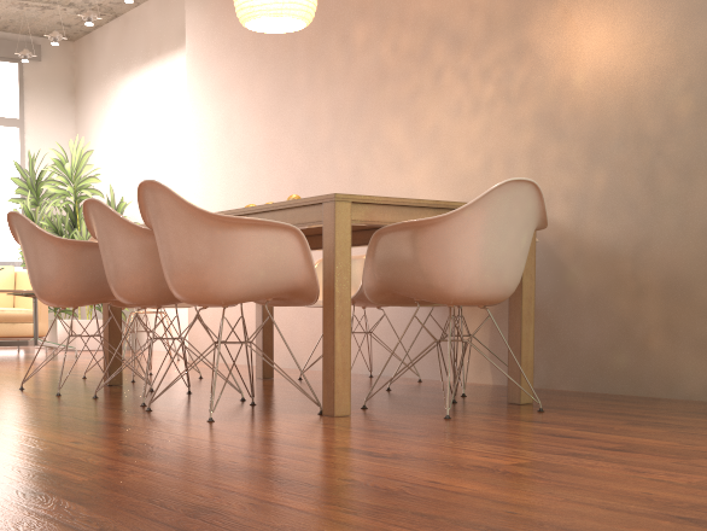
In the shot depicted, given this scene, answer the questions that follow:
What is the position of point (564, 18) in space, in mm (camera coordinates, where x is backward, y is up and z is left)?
(-5391, 1164, -997)

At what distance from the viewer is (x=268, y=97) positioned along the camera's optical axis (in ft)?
24.6

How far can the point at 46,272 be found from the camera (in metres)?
4.92

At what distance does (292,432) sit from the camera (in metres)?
3.36

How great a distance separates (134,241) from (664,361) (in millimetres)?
2377

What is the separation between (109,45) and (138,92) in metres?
0.90

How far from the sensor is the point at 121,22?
36.4 ft

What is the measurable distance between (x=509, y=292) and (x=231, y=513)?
90.4 inches

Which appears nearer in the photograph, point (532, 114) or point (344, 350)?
point (344, 350)

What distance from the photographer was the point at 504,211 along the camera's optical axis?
3955mm

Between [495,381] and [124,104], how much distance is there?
657cm

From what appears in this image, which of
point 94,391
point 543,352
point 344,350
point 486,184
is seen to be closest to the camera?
point 344,350

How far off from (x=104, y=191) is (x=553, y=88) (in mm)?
6989

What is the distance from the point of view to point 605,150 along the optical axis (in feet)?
16.9

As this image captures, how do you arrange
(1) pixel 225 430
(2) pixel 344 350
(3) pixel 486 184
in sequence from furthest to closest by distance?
(3) pixel 486 184 → (2) pixel 344 350 → (1) pixel 225 430

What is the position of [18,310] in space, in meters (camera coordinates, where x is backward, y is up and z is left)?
(-9.66, -0.41, 3.09)

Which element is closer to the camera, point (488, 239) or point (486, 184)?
point (488, 239)

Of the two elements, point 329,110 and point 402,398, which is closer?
point 402,398

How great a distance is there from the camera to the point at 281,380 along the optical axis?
5.91m

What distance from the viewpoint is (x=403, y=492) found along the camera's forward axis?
225cm

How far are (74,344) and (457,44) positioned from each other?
573 centimetres

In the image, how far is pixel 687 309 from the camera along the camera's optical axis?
15.6 ft

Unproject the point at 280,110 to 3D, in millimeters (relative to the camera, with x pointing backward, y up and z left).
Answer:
(-7364, 1038, 499)
